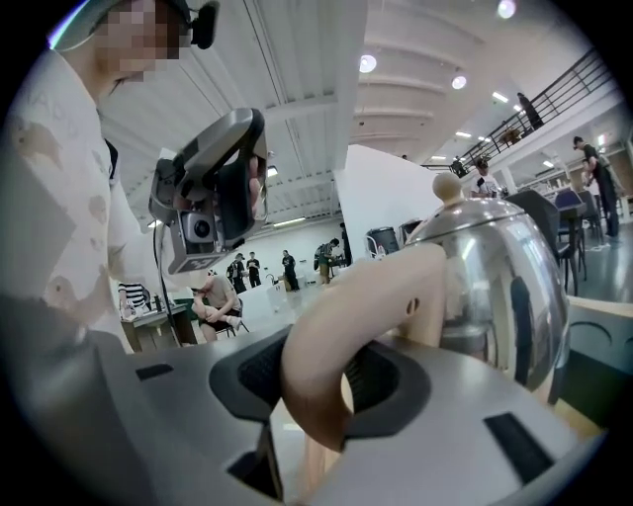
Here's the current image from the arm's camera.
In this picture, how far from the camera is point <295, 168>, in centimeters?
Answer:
roughly 282.3 centimeters
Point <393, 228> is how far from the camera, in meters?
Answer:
roughly 2.774 meters
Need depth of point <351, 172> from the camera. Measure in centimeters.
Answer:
roughly 295.8 centimeters
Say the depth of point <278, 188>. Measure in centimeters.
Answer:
roughly 341.3 centimeters
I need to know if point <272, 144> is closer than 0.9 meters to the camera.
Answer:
no
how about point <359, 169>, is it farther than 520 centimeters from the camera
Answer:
no
